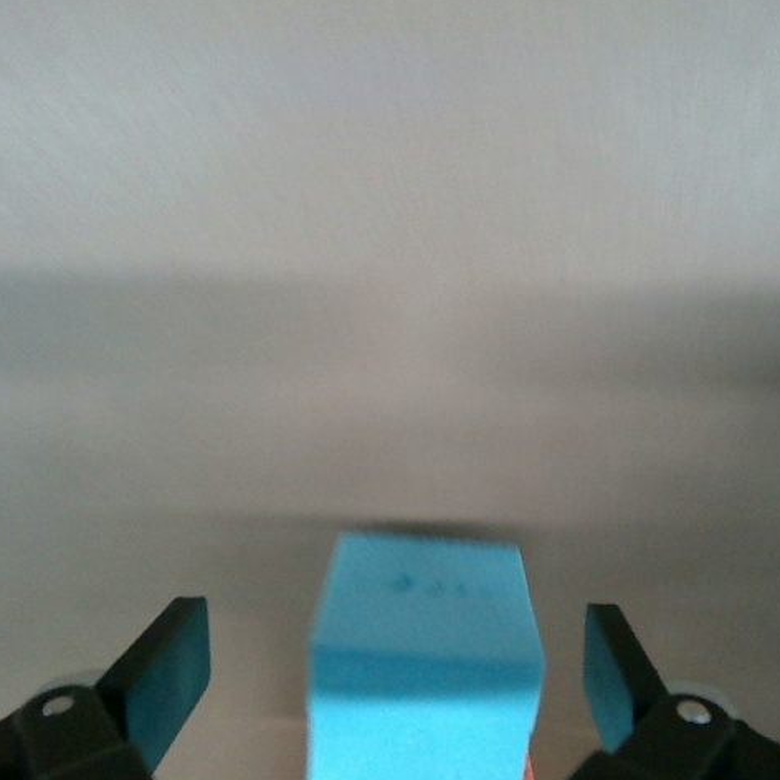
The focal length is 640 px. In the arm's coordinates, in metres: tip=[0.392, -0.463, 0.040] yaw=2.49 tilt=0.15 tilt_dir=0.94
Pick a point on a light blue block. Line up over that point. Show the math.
Light blue block: pixel (425, 658)
Where the gripper would land: (398, 631)
Gap right in the image ≈ 0.007 m
Gap up in the image ≈ -0.003 m
Image right, in the arm's axes = (cos(yaw), sin(yaw)) = (cos(2.49), sin(2.49)) = (-0.795, 0.606)
Image up, in the arm's axes = (-sin(yaw), cos(yaw)) = (-0.606, -0.795)
Move = gap right × image right + gap up × image up = 0.007 × (-0.795, 0.606) + (-0.003) × (-0.606, -0.795) = (-0.004, 0.007) m
Target = tip + move = (0.392, -0.463) + (-0.004, 0.007) = (0.388, -0.456) m
Distance to move = √((-0.004)² + 0.007²) = 0.008 m
Lined up before moving (within 0.02 m)? 0.008 < 0.02, so yes
